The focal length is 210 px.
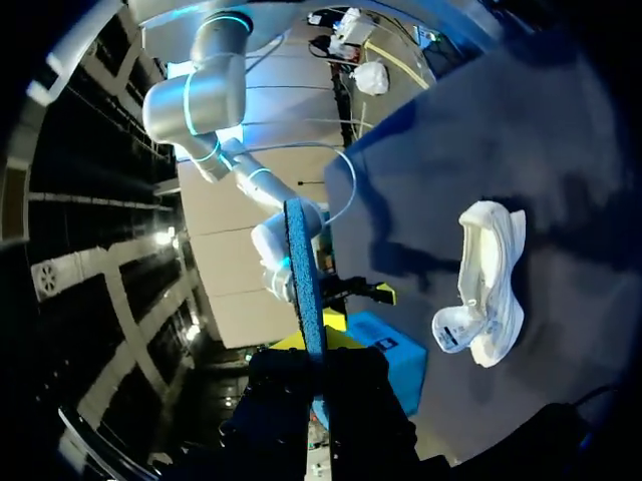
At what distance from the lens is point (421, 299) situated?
1.608 ft

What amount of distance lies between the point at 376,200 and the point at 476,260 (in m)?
0.409

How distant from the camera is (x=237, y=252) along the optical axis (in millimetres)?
2206

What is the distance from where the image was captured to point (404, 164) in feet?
1.562

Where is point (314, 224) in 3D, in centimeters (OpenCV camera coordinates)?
(-1.1, -4.8, 49.5)

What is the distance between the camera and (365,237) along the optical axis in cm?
74.3

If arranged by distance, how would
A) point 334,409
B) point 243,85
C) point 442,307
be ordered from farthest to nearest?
point 442,307
point 243,85
point 334,409

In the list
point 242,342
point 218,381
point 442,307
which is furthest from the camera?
point 218,381

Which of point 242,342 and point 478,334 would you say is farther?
point 242,342

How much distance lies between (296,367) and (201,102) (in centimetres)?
35.5

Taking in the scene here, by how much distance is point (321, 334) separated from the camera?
0.081 metres

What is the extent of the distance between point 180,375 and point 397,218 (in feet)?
23.101

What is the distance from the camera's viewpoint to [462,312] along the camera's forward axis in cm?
25.0

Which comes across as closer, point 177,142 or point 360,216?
point 177,142

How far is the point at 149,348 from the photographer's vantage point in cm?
351.1

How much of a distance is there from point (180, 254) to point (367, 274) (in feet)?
20.450

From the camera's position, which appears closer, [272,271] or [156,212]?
[272,271]

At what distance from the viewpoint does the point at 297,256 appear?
8.6 cm

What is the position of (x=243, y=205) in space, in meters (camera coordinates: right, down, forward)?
(-0.784, -0.409, 2.065)

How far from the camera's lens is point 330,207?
1033 millimetres

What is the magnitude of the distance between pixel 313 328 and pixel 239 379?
7827 mm

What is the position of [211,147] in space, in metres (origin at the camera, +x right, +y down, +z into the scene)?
(-0.264, -0.239, 0.430)

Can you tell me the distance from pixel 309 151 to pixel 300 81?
95.5cm
